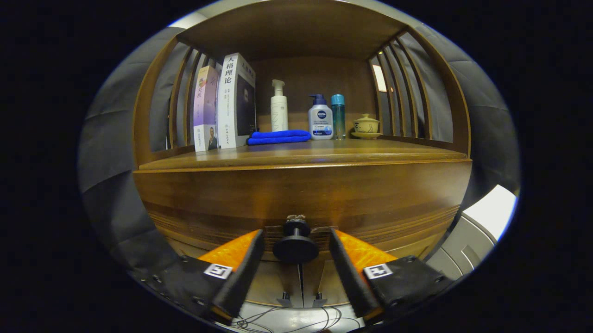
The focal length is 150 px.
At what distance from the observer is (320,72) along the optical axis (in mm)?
401

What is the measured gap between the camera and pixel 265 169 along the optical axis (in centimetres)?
13.4

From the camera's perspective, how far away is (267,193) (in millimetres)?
139

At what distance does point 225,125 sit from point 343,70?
443 millimetres

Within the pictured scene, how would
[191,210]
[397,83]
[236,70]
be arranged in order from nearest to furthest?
[191,210]
[236,70]
[397,83]

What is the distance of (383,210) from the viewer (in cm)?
14.4

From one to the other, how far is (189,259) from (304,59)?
616mm

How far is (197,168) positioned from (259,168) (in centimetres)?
8.3

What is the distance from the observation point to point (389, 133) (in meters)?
0.387

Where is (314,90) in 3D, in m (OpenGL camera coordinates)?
(0.048, 0.305, -0.424)

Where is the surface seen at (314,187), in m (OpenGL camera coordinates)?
(0.013, -0.016, -0.137)

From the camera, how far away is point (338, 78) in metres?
0.405

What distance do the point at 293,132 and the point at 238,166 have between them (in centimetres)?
20.7

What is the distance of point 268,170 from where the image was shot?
134 millimetres

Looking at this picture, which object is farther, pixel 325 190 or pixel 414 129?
pixel 414 129

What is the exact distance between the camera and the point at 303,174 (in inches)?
5.26

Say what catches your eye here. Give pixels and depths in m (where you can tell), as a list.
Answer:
- folded blue cloth (279, 136): 0.316 m
- countertop (301, 155)
- lidded teacup (366, 126): 0.365 m
- white pump bottle (279, 107): 0.344 m
- round dark knob (295, 244): 0.115 m
- blue-capped pump bottle (320, 118): 0.350 m

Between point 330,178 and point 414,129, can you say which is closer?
point 330,178
